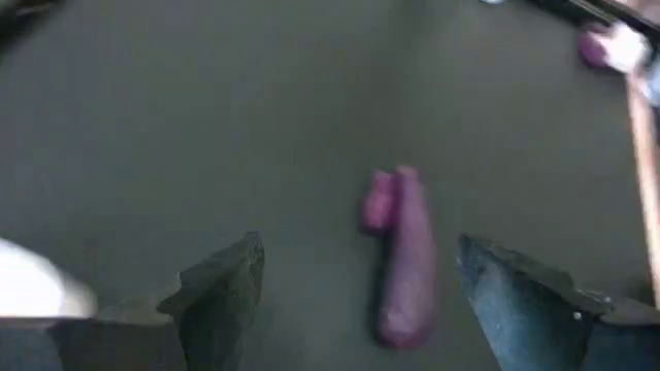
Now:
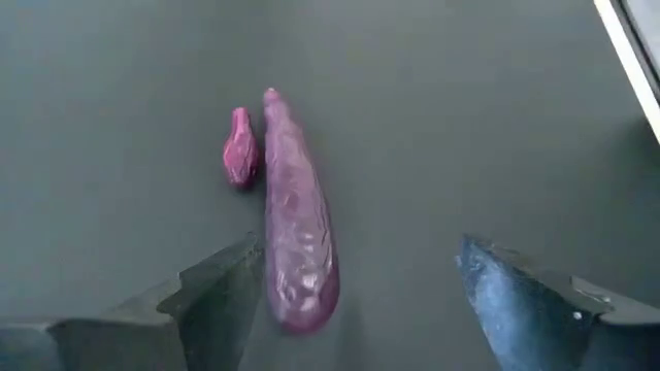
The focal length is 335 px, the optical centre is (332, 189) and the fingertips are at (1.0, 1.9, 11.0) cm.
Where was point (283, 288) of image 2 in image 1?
[391, 314]
